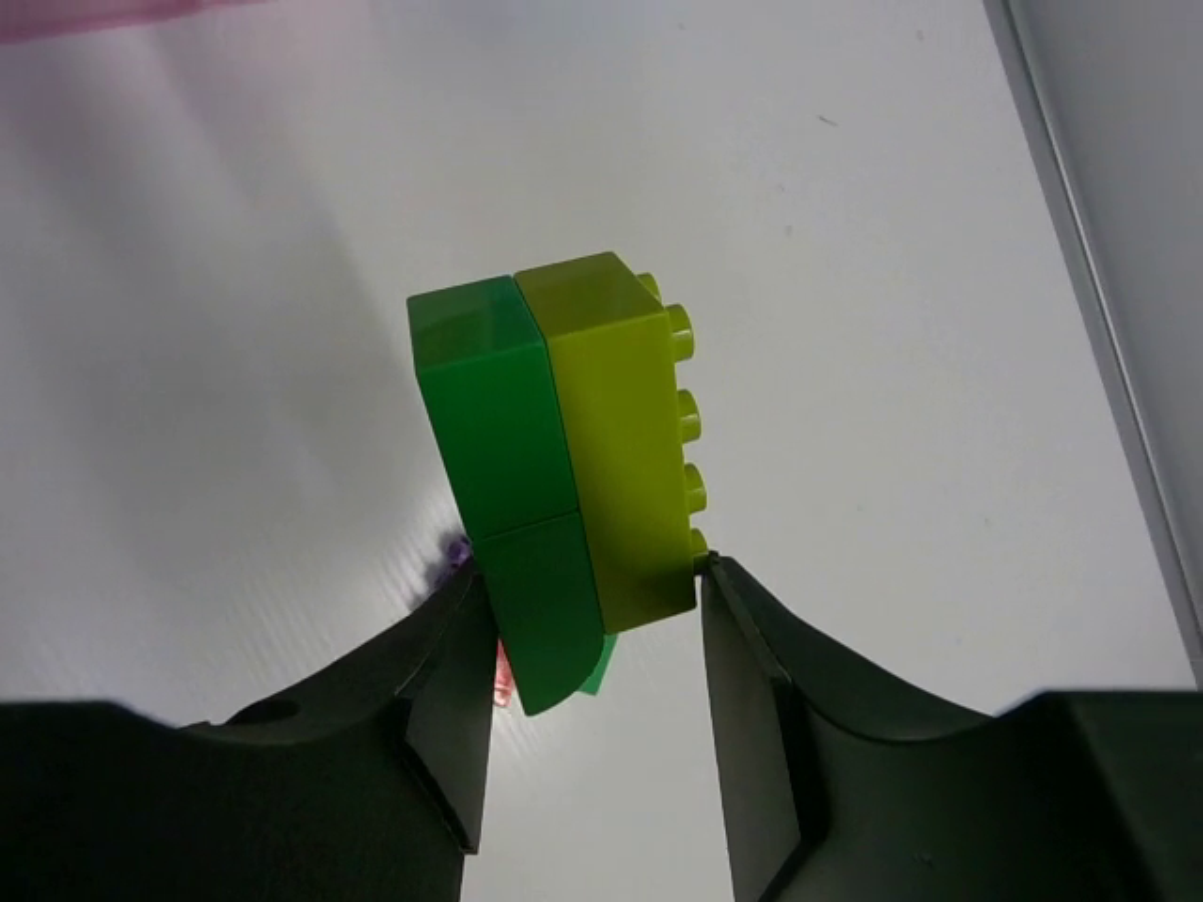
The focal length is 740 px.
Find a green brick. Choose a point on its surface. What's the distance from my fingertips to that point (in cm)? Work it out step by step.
Where the fingertips would meet: at (601, 568), depth ≈ 14.9 cm
Green brick: at (482, 365), depth ≈ 10.5 cm
Forward = object depth - fingertip depth = 10.5 - 14.9 = -4.4 cm
Right of the fingertips ≈ -1.6 cm
Down from the fingertips ≈ -3.5 cm
Distance = √(forward² + right² + down²) = √((-4.4)² + (-1.6)² + (-3.5)²) = 5.8 cm
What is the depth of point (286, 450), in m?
0.310
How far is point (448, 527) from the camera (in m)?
0.338
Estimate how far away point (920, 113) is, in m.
0.442
